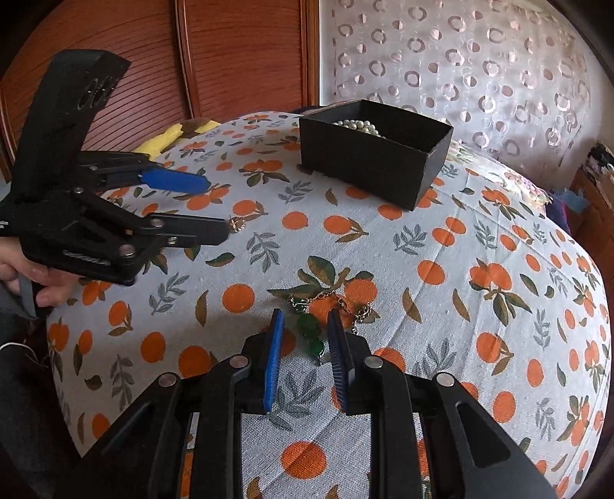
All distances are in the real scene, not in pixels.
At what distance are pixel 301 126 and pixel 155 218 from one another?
16.3 cm

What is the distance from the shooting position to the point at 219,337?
0.126 meters

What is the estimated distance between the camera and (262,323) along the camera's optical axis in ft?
0.432

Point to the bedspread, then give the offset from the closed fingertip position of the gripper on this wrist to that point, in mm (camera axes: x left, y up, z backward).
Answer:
(422, 230), offset (-94, 60, -46)

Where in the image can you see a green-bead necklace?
[310,326]

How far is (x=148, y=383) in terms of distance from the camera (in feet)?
0.341

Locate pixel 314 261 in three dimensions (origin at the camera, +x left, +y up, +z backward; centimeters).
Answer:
(-0.6, -0.2, -15.9)

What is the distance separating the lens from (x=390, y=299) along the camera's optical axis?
13.8 centimetres

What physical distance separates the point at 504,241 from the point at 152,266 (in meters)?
0.313

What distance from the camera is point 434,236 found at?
0.561 feet

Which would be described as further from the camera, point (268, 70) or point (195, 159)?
point (268, 70)

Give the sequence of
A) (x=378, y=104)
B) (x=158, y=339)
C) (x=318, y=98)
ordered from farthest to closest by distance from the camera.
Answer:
(x=318, y=98) → (x=378, y=104) → (x=158, y=339)

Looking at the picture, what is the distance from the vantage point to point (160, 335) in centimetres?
12.5

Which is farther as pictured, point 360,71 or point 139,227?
point 360,71

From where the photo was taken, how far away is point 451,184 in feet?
0.733

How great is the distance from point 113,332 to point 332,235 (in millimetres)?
182

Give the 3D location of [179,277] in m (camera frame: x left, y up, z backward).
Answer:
(0.091, -0.013, -0.154)

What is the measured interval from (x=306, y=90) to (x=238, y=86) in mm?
500

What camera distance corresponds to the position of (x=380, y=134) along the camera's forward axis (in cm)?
26.6
